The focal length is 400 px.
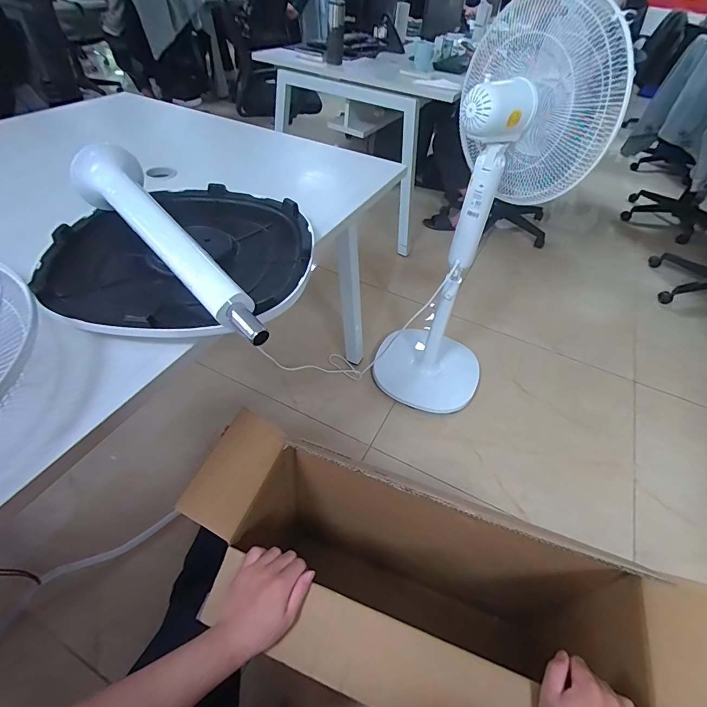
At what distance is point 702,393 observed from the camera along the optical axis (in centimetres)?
160.3

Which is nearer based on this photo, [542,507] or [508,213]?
[542,507]

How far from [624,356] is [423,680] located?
5.609ft

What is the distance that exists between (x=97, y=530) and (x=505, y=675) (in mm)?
1026

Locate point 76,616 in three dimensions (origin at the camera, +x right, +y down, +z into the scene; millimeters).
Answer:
(-644, 610, 926)

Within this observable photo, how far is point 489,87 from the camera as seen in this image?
85.4 cm

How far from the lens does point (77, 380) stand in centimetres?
47.5

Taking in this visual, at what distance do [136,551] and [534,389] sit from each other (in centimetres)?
139.5

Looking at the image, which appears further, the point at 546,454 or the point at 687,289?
the point at 687,289

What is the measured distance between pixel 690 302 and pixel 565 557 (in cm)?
176.2

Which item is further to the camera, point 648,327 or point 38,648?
point 648,327

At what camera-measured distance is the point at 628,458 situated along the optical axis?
1321 mm

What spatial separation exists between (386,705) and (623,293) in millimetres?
2211

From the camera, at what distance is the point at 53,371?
46.3 centimetres

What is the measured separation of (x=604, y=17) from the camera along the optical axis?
81.1 centimetres

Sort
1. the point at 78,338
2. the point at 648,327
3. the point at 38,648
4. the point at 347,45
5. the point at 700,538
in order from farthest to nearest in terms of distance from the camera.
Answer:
the point at 347,45
the point at 648,327
the point at 700,538
the point at 38,648
the point at 78,338

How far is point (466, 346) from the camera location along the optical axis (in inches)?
63.23

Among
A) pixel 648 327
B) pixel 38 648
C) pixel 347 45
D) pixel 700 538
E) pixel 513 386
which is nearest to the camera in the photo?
pixel 38 648

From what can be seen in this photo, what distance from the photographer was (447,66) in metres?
1.883

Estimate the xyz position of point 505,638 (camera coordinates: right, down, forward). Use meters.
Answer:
(0.348, 0.655, 0.914)

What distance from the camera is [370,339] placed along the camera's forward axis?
2.369 m

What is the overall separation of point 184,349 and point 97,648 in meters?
0.896

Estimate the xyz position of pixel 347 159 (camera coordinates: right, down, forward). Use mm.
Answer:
(-18, -605, 1243)
